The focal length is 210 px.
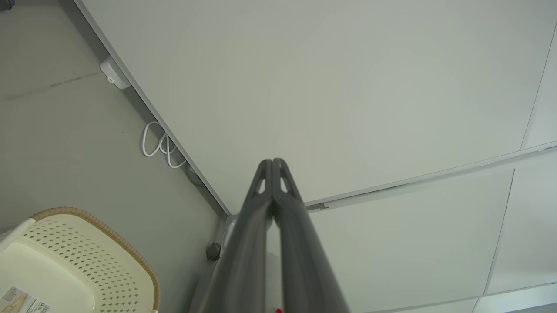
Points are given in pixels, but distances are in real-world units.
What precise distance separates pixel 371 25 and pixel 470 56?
1.015ft

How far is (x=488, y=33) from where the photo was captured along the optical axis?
0.546 meters

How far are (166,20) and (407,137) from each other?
0.822 m

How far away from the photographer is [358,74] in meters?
0.619

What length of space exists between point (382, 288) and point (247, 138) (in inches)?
49.81

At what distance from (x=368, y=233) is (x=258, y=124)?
2.470 ft

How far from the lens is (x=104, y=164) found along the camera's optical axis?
557mm

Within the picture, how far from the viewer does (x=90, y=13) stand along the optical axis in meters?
0.540

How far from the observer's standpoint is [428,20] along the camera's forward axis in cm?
53.9

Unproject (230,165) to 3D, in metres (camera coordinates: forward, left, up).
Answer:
(0.815, 0.184, -0.059)

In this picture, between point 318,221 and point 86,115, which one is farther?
point 318,221

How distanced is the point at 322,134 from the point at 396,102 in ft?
0.821

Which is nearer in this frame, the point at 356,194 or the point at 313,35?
the point at 313,35

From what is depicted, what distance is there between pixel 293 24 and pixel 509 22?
58.2cm

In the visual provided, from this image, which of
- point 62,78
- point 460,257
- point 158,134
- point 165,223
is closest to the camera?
point 62,78

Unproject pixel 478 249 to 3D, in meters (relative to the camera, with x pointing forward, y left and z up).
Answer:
(1.029, -1.018, -0.506)

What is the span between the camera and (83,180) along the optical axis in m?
0.496

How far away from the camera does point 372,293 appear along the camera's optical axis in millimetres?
1300

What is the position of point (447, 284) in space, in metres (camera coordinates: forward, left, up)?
(1.206, -1.002, -0.798)

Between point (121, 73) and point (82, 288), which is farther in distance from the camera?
point (121, 73)

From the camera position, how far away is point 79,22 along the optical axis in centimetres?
59.0

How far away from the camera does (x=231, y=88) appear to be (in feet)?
2.129

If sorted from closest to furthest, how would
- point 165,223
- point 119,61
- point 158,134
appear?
point 119,61 → point 165,223 → point 158,134
